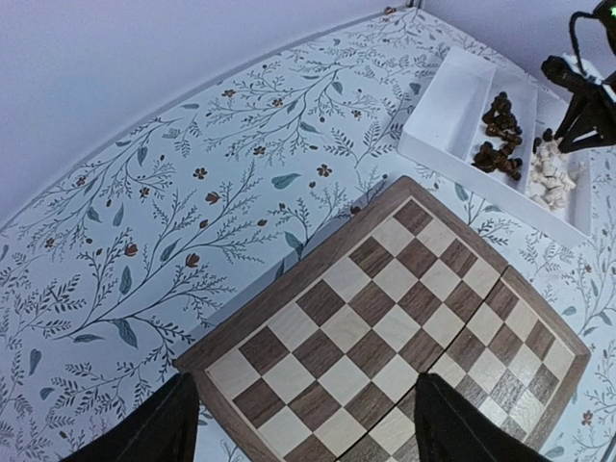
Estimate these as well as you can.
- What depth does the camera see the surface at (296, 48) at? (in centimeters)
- 48.7 centimeters.
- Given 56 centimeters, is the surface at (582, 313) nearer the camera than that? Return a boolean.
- True
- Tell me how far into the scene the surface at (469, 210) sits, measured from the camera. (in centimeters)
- 33.8 centimeters.
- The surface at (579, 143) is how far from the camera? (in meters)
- 0.308 meters.
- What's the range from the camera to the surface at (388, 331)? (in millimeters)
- 253 millimeters.
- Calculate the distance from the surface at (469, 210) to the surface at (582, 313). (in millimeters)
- 189 millimeters.
